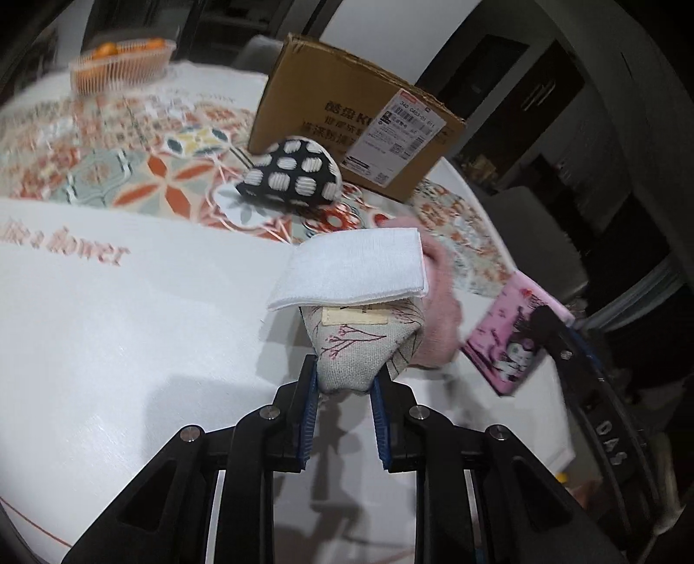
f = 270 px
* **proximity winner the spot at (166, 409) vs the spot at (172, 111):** the spot at (166, 409)
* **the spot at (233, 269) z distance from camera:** 7 inches
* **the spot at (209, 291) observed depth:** 7 inches
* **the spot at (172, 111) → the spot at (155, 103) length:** 2 inches
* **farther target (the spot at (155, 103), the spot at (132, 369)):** the spot at (155, 103)
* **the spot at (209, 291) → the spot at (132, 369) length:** 3 inches
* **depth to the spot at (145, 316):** 5 inches
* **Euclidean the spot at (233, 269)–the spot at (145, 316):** 3 inches
